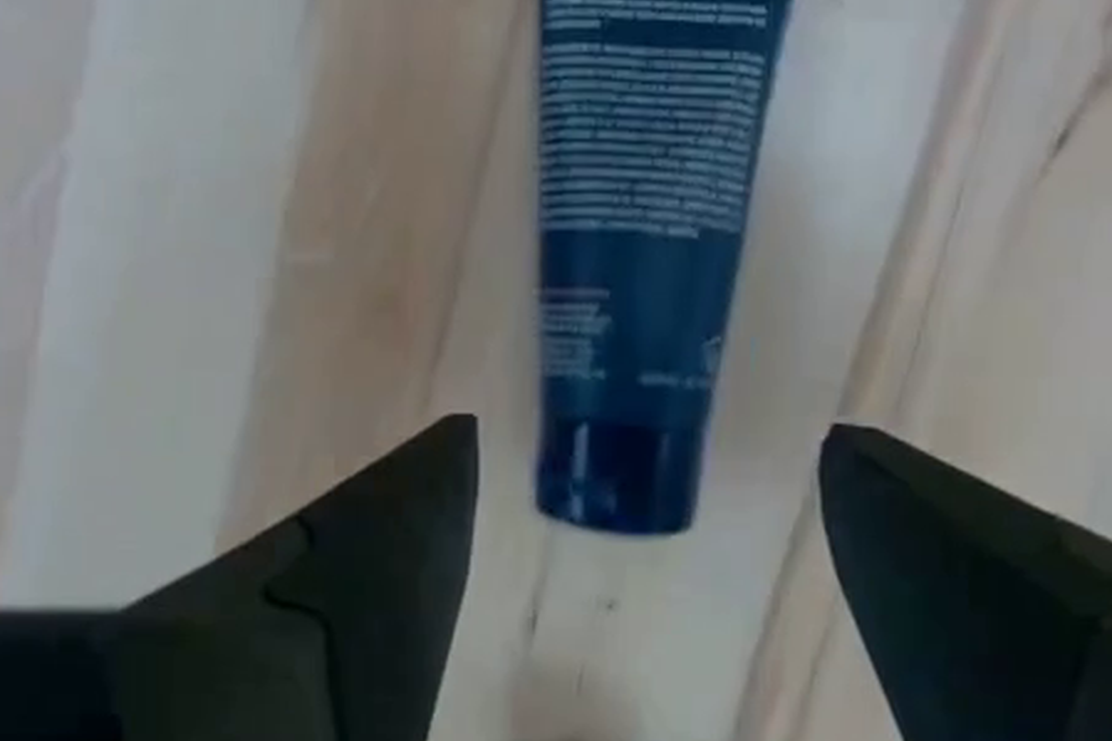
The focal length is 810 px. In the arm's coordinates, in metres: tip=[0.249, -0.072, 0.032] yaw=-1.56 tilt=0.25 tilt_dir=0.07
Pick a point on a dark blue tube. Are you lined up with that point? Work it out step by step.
Dark blue tube: at (632, 229)
Spot straight below the gripper: (641, 414)
Error right in the picture: about -0.002 m
Error up in the picture: about 0.029 m
Picture right, in the arm's axes = (cos(yaw), sin(yaw)) = (cos(-1.56), sin(-1.56)) = (0.011, -1.000)
Picture up, in the arm's axes = (-sin(yaw), cos(yaw)) = (1.000, 0.011)
Move = error right * picture right + error up * picture up = -0.002 * (0.011, -1.000) + 0.029 * (1.000, 0.011) = (0.029, 0.002) m
New position = tip + move = (0.249, -0.072) + (0.029, 0.002) = (0.278, -0.070) m
Length of the move = sqrt(0.029^2 + 0.002^2) = 0.029 m
Lined up (within 0.02 m)? 0.029 >= 0.02, so no
